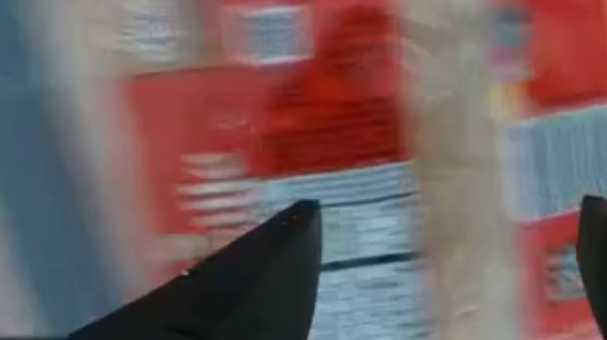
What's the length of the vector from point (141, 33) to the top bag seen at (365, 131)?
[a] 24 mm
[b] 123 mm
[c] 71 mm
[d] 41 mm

[c] 71 mm

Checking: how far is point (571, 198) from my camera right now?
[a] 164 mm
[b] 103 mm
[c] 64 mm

[a] 164 mm

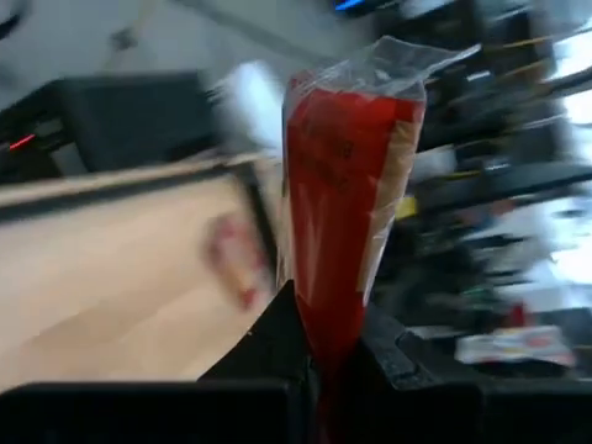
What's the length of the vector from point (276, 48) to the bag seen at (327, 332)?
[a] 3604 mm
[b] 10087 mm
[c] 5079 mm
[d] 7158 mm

[a] 3604 mm

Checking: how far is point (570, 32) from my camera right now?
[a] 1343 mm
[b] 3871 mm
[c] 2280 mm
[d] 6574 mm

[b] 3871 mm

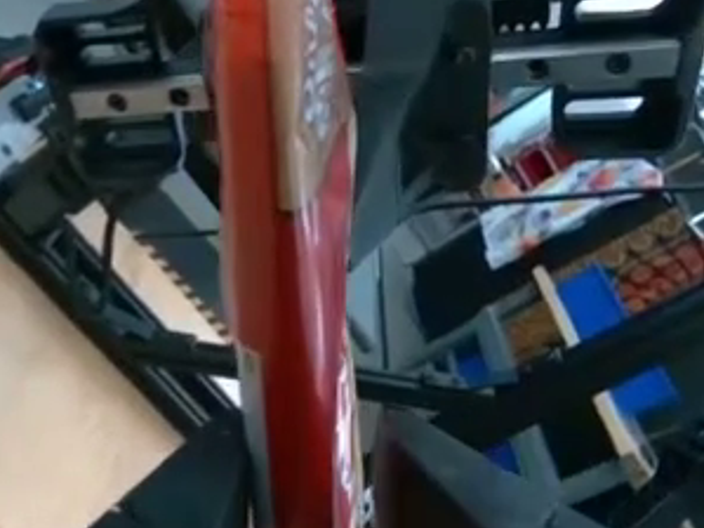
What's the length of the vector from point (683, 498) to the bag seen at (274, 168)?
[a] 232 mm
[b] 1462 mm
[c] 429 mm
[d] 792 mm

[d] 792 mm

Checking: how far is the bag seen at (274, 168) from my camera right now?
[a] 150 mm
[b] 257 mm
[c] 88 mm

[c] 88 mm

